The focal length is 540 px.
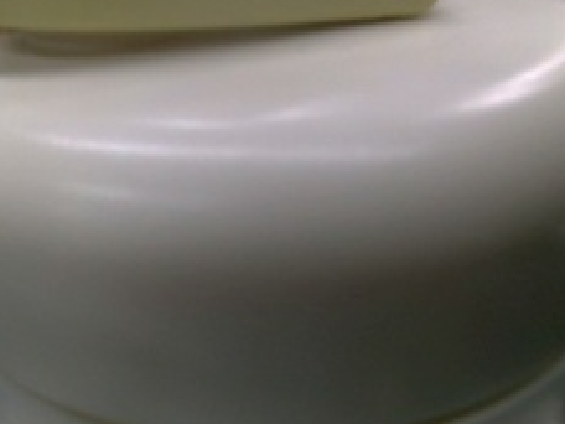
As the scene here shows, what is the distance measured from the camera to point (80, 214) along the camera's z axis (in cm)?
4.4

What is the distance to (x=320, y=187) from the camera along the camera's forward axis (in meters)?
0.04

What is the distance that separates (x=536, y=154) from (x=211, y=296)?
0.100 ft

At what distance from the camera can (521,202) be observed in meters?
0.05

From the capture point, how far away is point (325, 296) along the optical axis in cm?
4.6

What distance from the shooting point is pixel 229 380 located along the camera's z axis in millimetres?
49

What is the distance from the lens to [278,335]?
0.154 feet

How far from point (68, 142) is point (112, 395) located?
2.4 cm

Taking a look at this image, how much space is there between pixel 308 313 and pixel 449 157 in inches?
0.70

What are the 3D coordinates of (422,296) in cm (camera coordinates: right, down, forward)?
(1.2, 0.7, 4.9)

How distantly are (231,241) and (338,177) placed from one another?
0.01 m

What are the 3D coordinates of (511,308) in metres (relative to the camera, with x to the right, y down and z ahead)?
(0.021, 0.009, 0.054)

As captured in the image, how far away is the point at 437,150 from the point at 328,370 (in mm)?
21

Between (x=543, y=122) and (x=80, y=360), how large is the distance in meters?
0.05

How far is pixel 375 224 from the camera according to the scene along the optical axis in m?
0.04

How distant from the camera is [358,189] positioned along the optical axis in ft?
0.15

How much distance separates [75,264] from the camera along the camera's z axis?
44 mm

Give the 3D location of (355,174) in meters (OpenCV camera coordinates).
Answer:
(0.006, -0.003, 0.046)
